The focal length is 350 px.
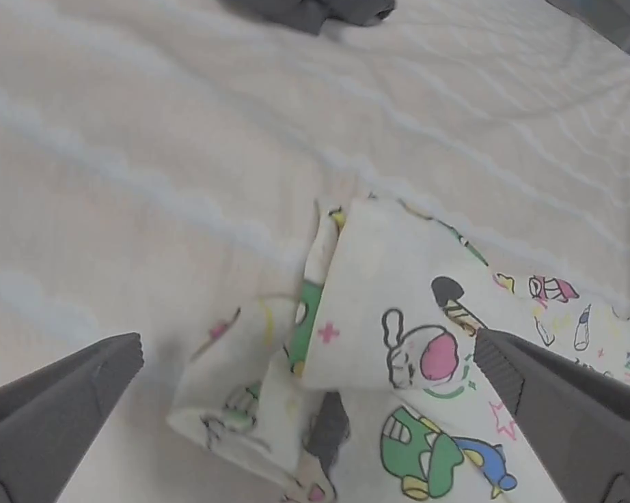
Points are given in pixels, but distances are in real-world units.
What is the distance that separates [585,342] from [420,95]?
25.5cm

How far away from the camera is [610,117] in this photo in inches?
19.62

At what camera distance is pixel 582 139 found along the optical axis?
41.1cm

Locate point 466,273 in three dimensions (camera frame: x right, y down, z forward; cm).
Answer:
(7.8, 1.3, 17.9)

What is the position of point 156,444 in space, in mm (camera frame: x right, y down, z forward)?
(-63, 82, 135)

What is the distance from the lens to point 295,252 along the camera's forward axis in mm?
190

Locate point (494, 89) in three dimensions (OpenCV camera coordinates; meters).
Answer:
(0.216, -0.182, 0.362)

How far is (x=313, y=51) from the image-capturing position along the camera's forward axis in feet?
0.865

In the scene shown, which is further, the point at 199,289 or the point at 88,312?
the point at 199,289

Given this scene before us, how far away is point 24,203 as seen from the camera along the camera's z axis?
0.141 metres

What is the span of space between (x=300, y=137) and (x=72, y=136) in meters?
0.139

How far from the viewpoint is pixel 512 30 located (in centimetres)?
52.0

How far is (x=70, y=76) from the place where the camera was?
0.169 m

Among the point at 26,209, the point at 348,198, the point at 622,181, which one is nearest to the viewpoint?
the point at 26,209

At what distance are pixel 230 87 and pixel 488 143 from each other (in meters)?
0.241

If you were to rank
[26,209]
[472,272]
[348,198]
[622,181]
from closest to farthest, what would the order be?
[26,209] → [472,272] → [348,198] → [622,181]

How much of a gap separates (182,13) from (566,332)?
0.375m

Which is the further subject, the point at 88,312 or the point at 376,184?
the point at 376,184

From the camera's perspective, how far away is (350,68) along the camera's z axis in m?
0.271

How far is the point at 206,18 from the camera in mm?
230

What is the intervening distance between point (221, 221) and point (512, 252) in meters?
0.216

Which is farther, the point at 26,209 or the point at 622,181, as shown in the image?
the point at 622,181
